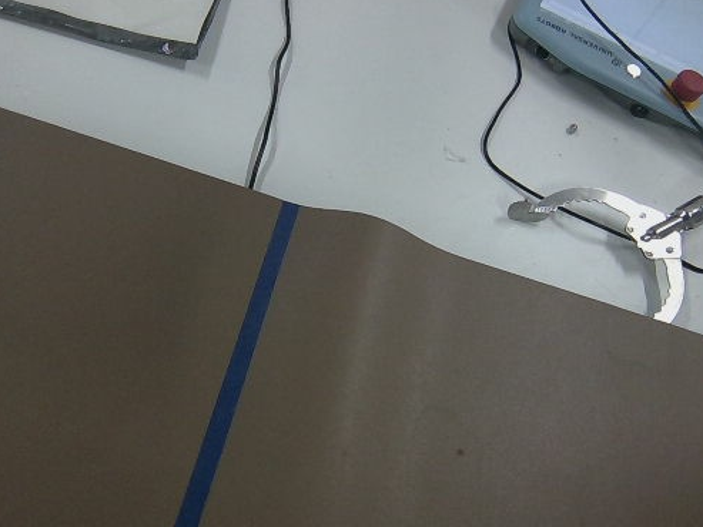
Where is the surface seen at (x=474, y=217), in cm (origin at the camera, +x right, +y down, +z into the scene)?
(10.0, -3.8, 54.8)

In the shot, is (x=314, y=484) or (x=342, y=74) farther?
(x=342, y=74)

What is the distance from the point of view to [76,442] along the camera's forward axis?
292 millimetres

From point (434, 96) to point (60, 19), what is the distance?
0.323 m

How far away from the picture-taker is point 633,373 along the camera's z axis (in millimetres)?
383

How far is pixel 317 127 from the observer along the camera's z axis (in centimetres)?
55.7

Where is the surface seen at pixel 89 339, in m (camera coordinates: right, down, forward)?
(-0.127, 0.037, 0.316)

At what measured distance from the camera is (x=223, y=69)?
565 mm

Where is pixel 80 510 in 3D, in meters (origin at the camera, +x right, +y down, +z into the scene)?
(-0.117, 0.106, 0.278)

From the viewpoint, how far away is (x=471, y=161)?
0.578 metres

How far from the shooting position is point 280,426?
31.8 cm

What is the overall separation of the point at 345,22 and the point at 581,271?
12.31 inches

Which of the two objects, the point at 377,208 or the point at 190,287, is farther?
the point at 377,208

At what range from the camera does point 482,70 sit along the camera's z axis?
63.9 cm

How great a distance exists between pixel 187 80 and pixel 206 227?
235 mm

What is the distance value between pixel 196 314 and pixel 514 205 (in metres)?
0.307

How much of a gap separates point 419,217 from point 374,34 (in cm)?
20.2

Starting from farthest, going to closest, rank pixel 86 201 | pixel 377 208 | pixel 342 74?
pixel 342 74 > pixel 377 208 > pixel 86 201

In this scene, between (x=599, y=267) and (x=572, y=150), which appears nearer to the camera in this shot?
(x=599, y=267)

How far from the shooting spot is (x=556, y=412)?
35.9cm

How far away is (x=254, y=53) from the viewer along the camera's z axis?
582mm

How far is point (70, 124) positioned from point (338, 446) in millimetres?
337

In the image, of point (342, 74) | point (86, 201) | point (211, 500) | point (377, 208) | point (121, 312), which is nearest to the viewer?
point (211, 500)
